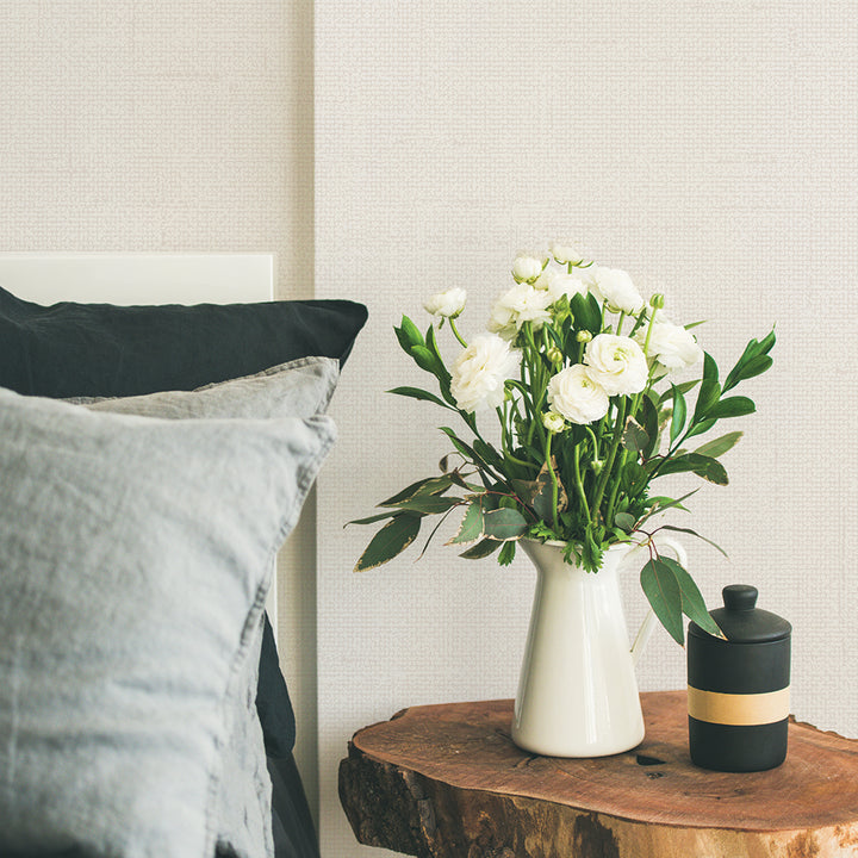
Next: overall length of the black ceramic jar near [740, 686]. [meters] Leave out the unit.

0.17

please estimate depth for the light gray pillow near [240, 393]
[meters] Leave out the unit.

1.09

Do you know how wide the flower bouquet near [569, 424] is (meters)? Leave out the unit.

0.41

